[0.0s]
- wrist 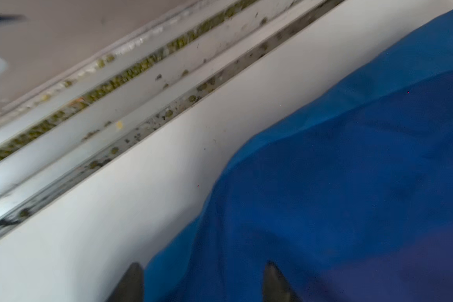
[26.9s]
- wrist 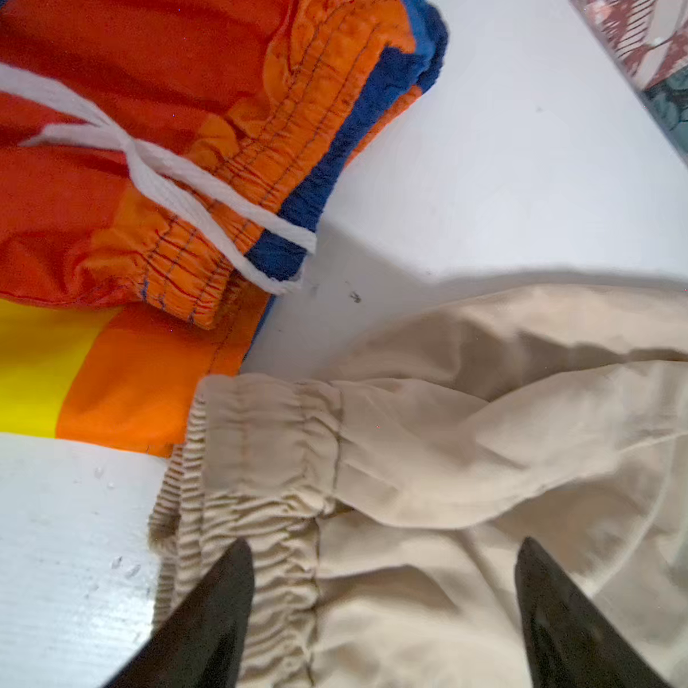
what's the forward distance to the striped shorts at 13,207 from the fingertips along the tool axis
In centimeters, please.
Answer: 4.9
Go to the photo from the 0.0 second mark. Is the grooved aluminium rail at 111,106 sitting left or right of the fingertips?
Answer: left
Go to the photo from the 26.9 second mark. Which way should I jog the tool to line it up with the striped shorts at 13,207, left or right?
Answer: left
